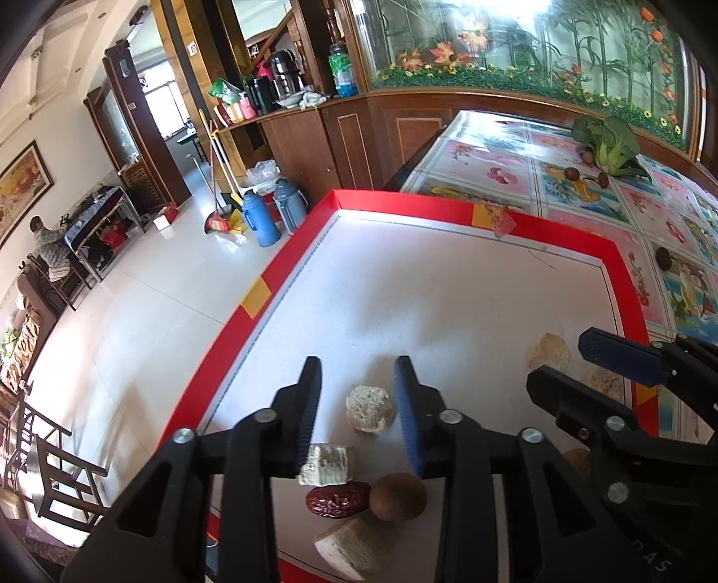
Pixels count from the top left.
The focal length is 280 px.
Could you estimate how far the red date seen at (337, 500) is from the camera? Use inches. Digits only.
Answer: 4
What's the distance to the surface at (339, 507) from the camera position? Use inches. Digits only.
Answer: 4
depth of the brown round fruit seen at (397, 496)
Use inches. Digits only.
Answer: 3
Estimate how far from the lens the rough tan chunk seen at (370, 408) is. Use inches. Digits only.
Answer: 5
